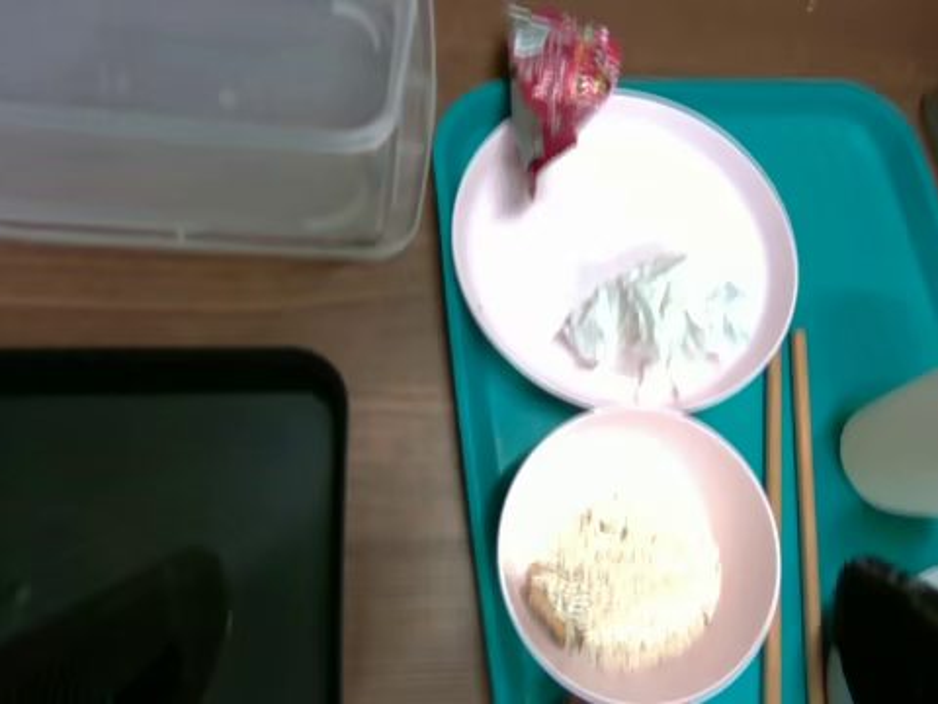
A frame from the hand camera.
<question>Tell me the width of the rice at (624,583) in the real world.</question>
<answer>About 0.087 m across.</answer>
